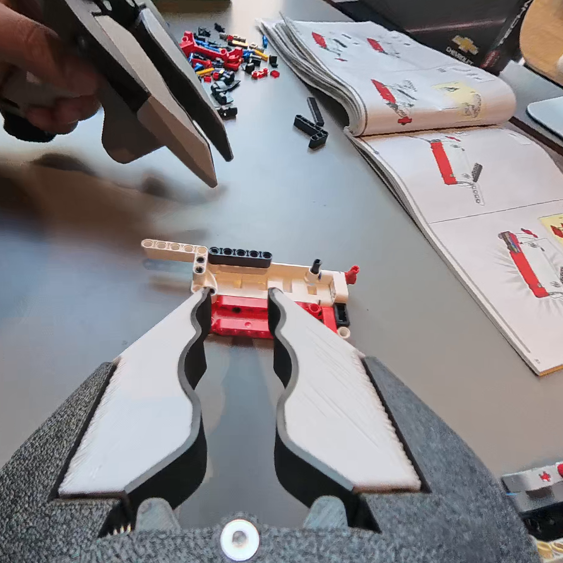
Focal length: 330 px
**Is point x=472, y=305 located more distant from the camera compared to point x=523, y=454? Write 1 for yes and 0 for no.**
1

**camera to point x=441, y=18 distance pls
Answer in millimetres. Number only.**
536

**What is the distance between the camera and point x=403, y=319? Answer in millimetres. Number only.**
232

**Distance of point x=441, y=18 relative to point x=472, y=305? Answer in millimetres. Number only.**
471

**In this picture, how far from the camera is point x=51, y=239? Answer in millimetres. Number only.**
208

